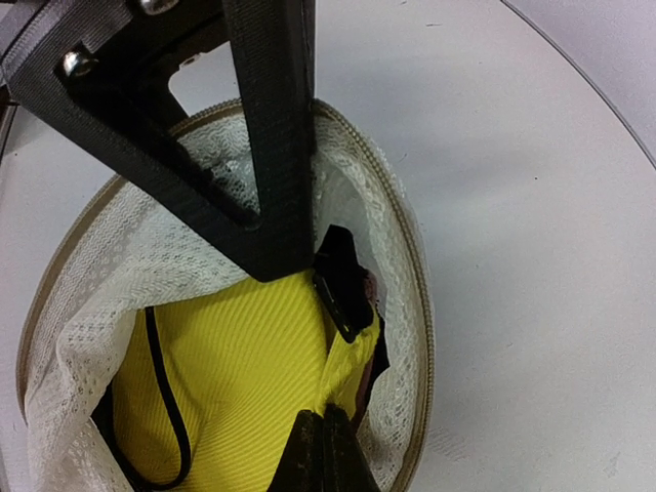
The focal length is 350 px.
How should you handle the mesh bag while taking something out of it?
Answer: Move slowly and lift gently so the mesh doesn't snag or tear.
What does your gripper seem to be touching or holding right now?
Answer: The gripper seems to be pinching a piece of yellow fabric.
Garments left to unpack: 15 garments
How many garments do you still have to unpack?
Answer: 15 garments
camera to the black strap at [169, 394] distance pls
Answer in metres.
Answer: roughly 0.129 m
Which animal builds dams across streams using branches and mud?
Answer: The beaver
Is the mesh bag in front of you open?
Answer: Yes, the mesh bag is open.
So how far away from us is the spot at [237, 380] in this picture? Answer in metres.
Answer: roughly 0.118 m
